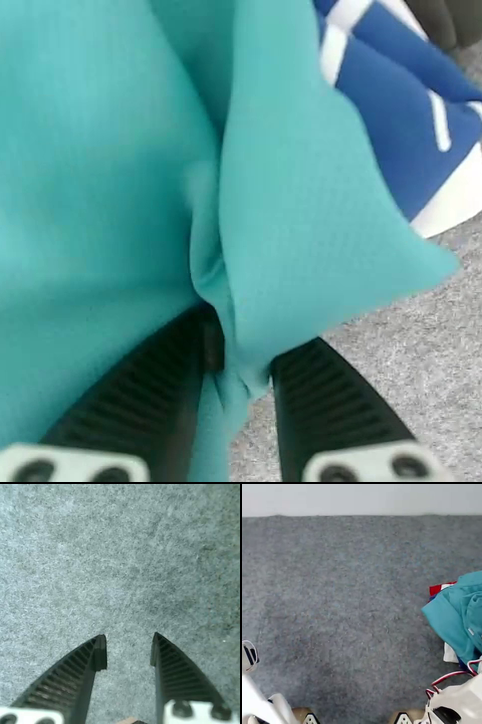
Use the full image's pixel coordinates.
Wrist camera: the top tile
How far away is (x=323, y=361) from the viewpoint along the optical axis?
106 millimetres

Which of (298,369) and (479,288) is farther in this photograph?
(479,288)

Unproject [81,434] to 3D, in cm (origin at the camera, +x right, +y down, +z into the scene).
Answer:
(-2.7, 3.4, 8.1)

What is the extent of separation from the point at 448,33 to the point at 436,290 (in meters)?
0.092

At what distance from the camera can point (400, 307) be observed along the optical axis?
0.176 meters

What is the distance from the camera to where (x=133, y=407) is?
89mm

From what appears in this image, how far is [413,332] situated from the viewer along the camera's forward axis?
0.180 metres

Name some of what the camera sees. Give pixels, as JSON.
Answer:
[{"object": "teal shirt", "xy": [74, 181]}]

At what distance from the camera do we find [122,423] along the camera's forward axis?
8.5 cm

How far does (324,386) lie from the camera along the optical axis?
0.097m

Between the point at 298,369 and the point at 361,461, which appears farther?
the point at 298,369

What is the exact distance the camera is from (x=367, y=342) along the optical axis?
18.5cm

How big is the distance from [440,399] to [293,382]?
0.127m

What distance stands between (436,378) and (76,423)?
158mm

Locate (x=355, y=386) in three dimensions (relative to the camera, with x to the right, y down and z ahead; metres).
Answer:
(0.024, 0.031, 0.095)

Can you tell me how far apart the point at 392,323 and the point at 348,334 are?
1.8cm

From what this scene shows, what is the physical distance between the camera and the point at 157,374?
100 millimetres

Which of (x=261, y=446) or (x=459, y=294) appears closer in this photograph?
(x=459, y=294)
